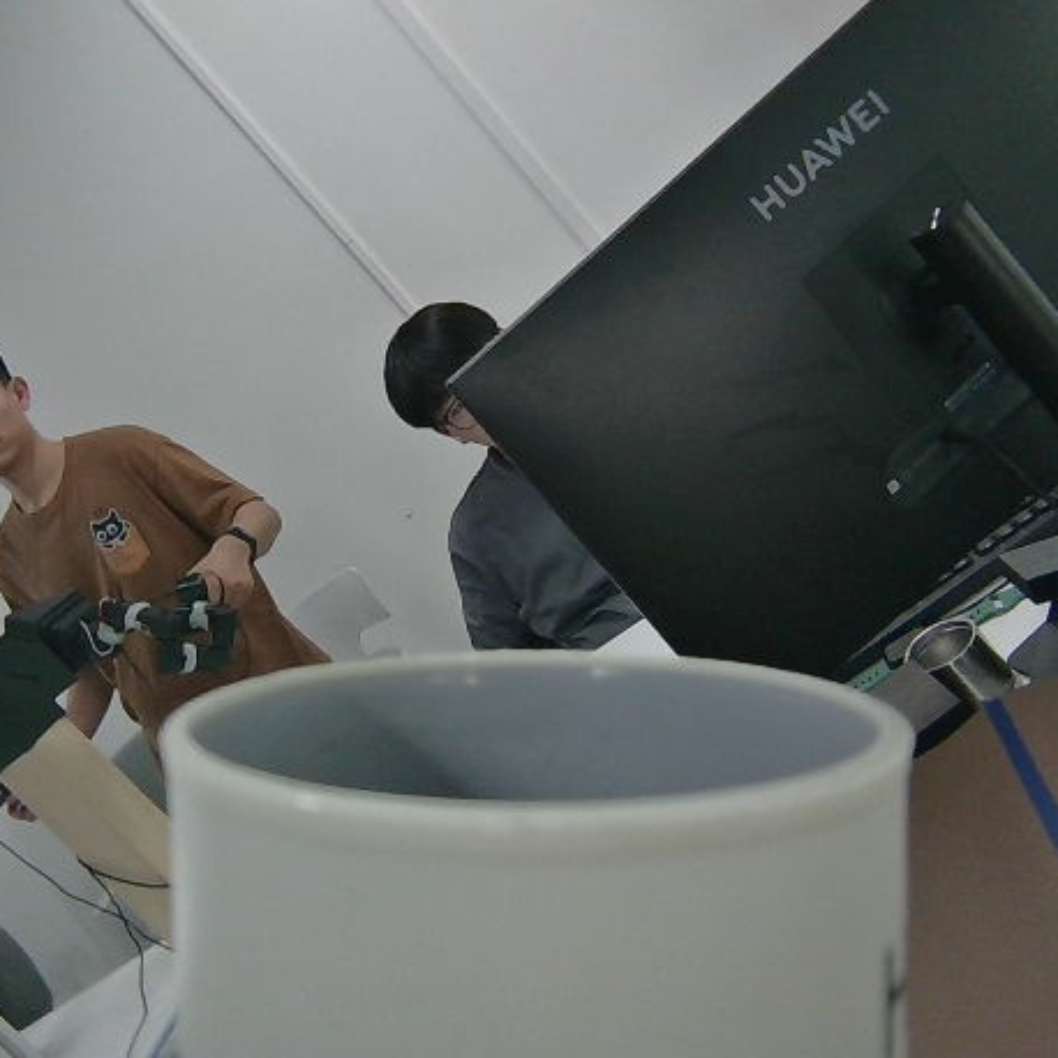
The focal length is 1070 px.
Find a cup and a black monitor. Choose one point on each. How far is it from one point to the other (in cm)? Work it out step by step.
Cup: at (534, 872), depth ~ 8.9 cm
Black monitor: at (800, 386), depth ~ 67.7 cm
Gap across the image ~ 24.7 cm
Depth gap = 67.7 - 8.9 = 58.8 cm
Distance = sqrt(gap across the image**2 + depth gap**2) = sqrt(24.7**2 + 58.8**2) = 63.8 cm
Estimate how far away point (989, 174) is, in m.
0.678
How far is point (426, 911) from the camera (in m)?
0.090
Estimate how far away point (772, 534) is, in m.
0.690
